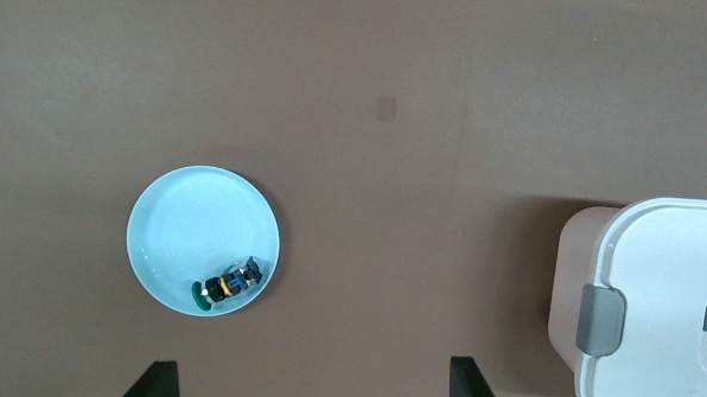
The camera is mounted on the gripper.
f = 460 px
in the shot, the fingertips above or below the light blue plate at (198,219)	Below
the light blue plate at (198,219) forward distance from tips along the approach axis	41 cm
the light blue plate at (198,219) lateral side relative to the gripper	Left
